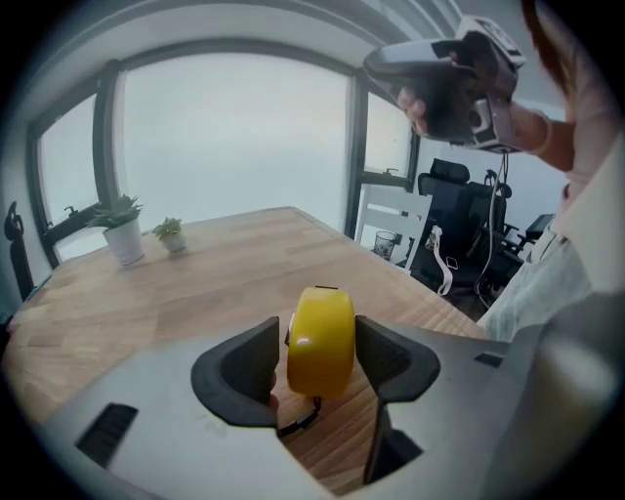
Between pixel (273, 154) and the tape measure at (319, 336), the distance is 1.027 meters.
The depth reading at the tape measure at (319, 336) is 0.074 meters.
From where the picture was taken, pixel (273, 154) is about 0.825 meters away.
